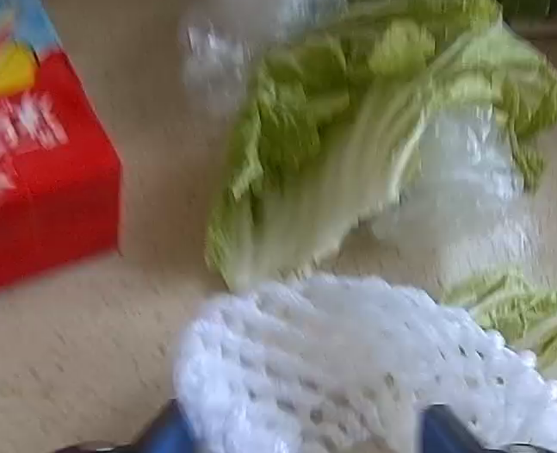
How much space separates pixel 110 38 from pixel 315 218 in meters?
0.133

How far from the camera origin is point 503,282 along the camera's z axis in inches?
8.67

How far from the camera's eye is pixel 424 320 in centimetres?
15.5

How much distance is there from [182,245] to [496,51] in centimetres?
13.9

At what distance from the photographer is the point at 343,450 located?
15.8 cm

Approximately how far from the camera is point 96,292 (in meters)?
0.194

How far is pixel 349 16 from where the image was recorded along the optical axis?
24.1cm

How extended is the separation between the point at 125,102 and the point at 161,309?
95 mm

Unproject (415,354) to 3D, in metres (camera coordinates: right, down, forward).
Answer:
(0.033, 0.031, 0.151)

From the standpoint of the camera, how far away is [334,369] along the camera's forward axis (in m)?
0.150

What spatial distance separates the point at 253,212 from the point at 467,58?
9.5 cm

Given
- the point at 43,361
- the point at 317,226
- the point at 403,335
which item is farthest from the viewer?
the point at 317,226

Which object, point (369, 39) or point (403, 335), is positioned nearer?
point (403, 335)

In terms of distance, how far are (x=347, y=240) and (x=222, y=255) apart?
0.155 feet

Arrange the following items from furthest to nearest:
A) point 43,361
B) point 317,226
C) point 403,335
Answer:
point 317,226
point 43,361
point 403,335

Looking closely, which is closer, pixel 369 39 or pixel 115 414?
pixel 115 414

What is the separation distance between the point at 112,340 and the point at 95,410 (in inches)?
0.90

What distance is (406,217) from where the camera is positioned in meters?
0.217

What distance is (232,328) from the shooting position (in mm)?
155

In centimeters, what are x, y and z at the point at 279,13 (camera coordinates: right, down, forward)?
(0.0, -8.2, 23.9)

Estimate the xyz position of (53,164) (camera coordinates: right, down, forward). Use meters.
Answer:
(-0.063, -0.018, 0.173)

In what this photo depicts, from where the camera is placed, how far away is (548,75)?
0.838 feet
